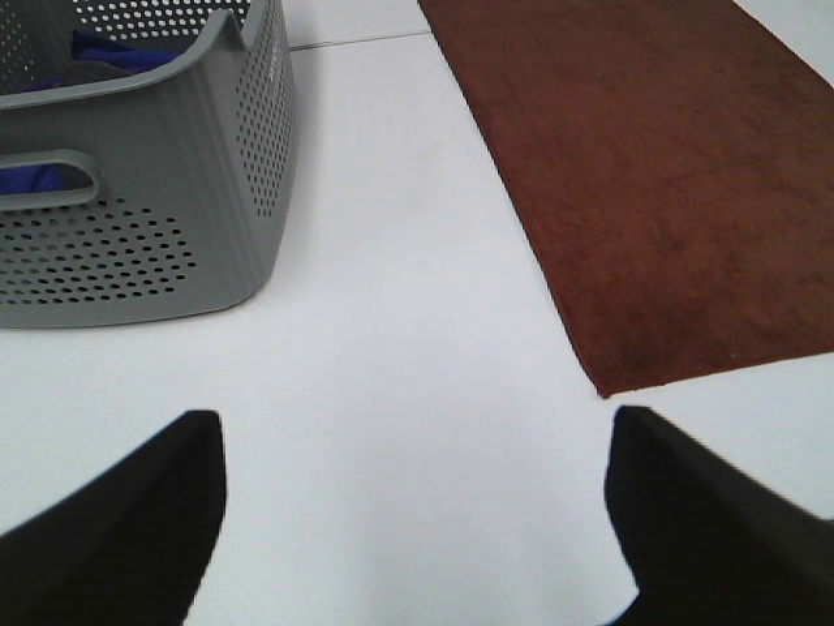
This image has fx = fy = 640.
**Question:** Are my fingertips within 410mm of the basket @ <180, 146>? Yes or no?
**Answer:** Yes.

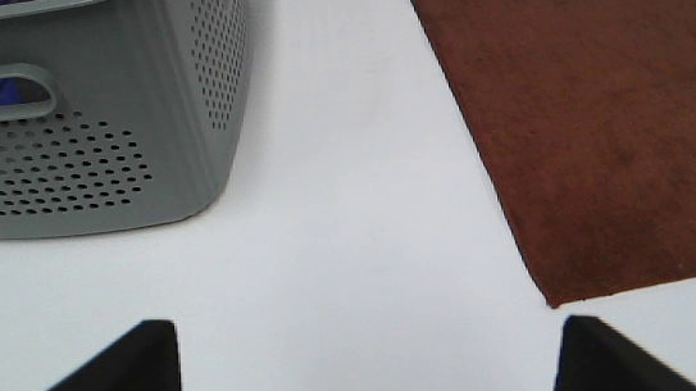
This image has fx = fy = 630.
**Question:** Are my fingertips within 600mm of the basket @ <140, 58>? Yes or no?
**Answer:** Yes.

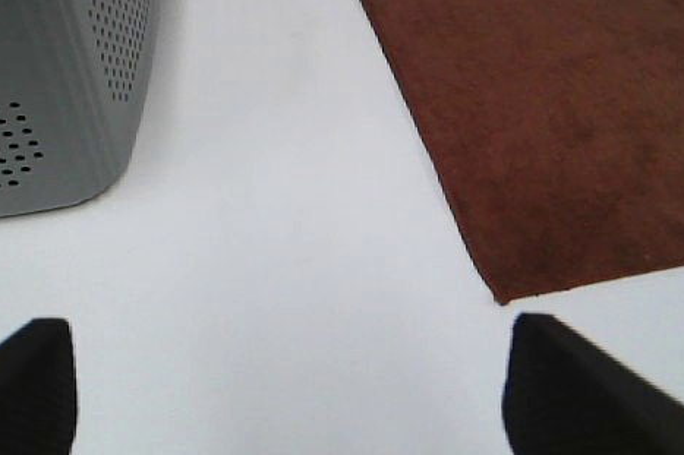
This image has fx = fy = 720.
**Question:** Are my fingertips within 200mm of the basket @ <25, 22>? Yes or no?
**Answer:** No.

